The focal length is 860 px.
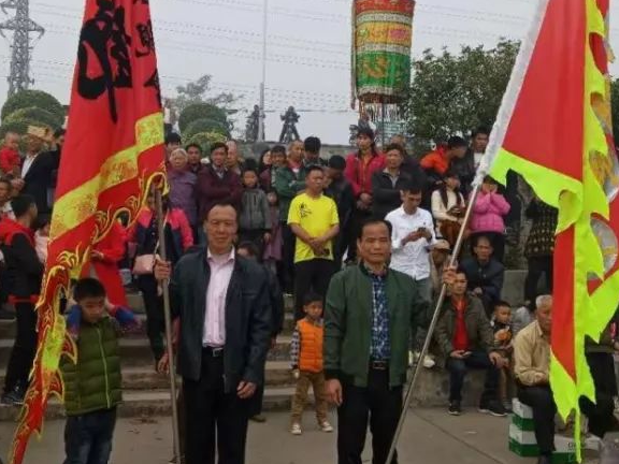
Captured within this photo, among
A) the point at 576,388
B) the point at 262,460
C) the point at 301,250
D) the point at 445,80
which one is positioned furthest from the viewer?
the point at 445,80

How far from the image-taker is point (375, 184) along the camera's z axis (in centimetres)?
952

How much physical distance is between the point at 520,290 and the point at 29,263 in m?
6.42

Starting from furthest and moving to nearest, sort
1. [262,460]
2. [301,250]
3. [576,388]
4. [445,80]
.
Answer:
[445,80] → [301,250] → [262,460] → [576,388]

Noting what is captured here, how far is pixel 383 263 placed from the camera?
16.2ft

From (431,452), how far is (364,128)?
15.4ft

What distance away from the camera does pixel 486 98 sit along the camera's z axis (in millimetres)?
18507

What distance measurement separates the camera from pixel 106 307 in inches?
200

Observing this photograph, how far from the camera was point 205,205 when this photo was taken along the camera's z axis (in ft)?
30.7

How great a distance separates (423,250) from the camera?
859 cm

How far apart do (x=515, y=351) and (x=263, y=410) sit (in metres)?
2.43

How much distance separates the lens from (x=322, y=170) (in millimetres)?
8674

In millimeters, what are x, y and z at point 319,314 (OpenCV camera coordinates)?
(91, 732, 7774)

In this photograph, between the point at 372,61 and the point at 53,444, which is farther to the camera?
the point at 372,61

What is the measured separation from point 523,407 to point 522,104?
2.85 m

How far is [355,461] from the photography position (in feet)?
15.7

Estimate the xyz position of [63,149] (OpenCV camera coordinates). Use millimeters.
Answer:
(-1300, -436, 4507)

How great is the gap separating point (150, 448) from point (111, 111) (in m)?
3.08

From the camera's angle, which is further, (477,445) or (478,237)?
(478,237)

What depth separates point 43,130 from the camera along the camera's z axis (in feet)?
32.2

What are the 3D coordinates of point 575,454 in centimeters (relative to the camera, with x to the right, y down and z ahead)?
(196, 164, 648)

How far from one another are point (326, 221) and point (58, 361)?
4436mm

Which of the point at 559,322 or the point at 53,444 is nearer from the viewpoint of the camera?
the point at 559,322
